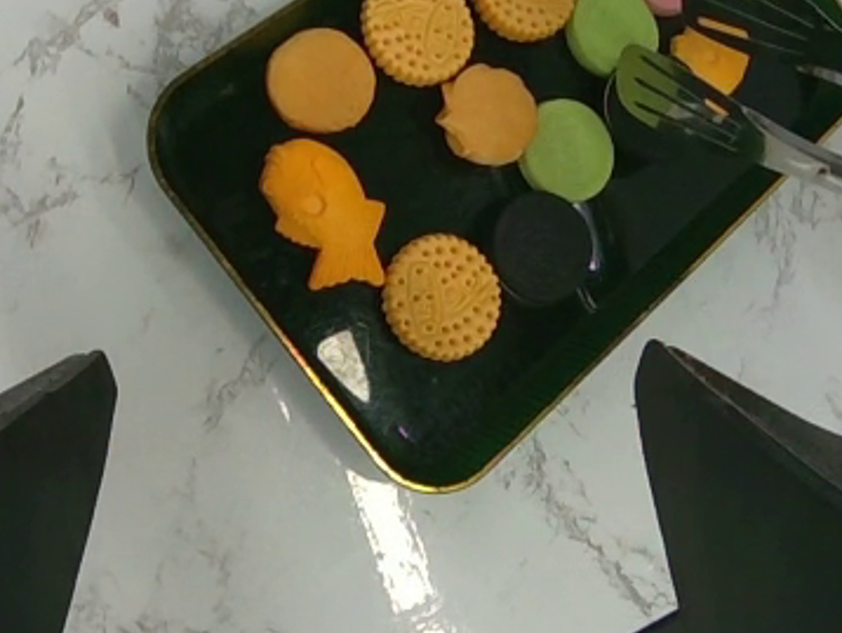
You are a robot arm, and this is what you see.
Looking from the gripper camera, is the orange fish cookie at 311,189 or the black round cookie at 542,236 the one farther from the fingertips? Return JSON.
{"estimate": "black round cookie"}
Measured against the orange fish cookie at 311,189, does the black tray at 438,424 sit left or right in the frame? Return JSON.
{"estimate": "right"}
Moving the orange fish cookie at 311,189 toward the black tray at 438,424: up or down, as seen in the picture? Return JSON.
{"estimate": "down"}
